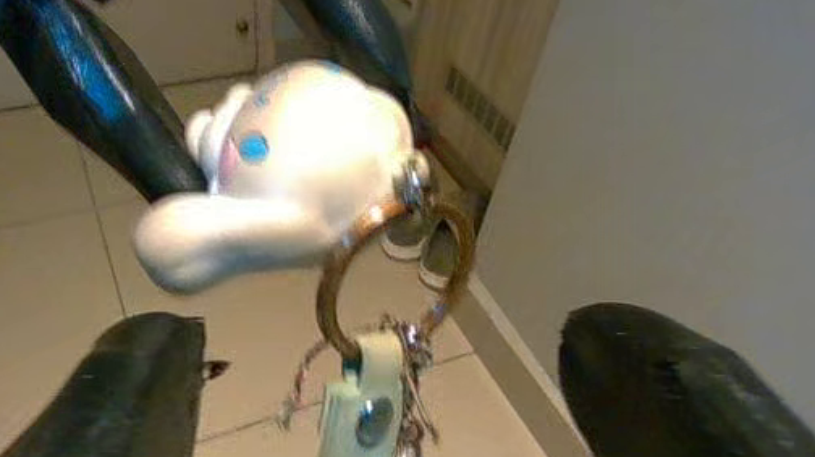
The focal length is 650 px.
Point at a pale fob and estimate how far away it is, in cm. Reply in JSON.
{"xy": [301, 149], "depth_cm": 10.5}
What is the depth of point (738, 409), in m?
0.07
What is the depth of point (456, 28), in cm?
113.0
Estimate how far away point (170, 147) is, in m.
0.12
